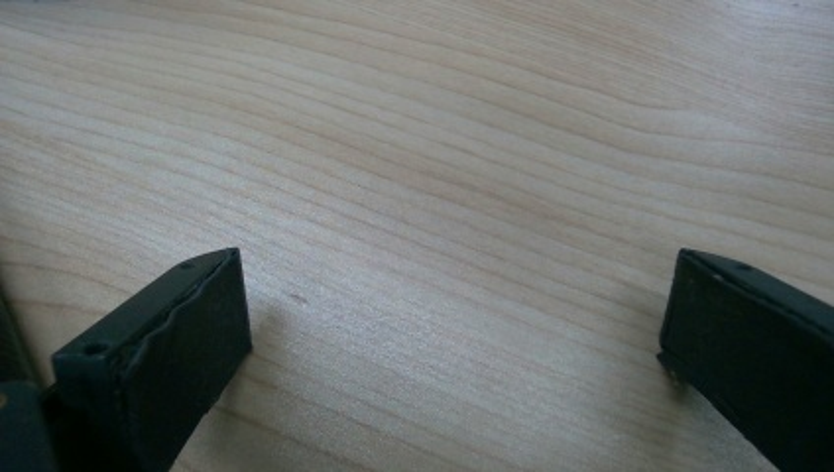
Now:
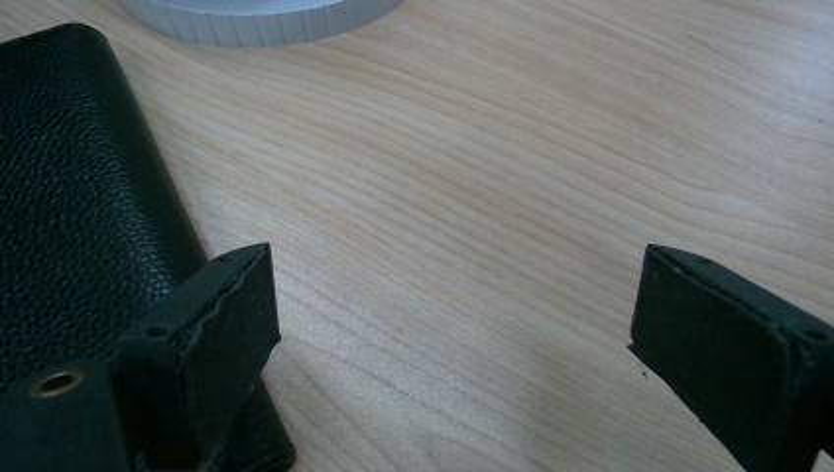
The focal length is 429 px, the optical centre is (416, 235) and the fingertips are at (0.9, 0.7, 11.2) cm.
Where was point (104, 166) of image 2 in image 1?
out of view
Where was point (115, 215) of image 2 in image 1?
out of view
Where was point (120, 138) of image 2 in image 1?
out of view
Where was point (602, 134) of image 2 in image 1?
[529, 55]
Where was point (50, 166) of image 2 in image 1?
out of view
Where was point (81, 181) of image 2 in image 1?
out of view
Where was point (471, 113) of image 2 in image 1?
[362, 49]
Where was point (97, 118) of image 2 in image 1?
out of view
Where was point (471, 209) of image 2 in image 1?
[363, 172]
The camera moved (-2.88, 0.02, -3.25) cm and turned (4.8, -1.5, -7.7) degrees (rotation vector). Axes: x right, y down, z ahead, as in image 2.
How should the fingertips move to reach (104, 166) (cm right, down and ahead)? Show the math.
In image 1: out of view, so can't triangulate
Depth ≈ 13.0 cm
Right of the camera = (x - centre x) · depth / focal length = (104 - 416) · 13.0 / 429 = -9.5 cm
Down from the camera = (y - centre y) · depth / focal length = (166 - 235) · 13.0 / 429 = -2.1 cm
Offset = (right, down, depth) - fingertips = (-9.5, -2.1, 13.0) - (0.9, 0.7, 11.2) = (-10.4, -2.8, 1.8) cm
Would closing now pinch that exact spot? no
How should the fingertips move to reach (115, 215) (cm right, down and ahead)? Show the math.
In image 1: out of view, so can't triangulate
Depth ≈ 12.2 cm
Right of the camera = (x - centre x) · depth / focal length = (115 - 416) · 12.2 / 429 = -8.6 cm
Down from the camera = (y - centre y) · depth / focal length = (215 - 235) · 12.2 / 429 = -0.6 cm
Offset = (right, down, depth) - fingertips = (-8.6, -0.6, 12.2) - (0.9, 0.7, 11.2) = (-9.5, -1.3, 1.0) cm
Would closing now pinch that exact spot? no
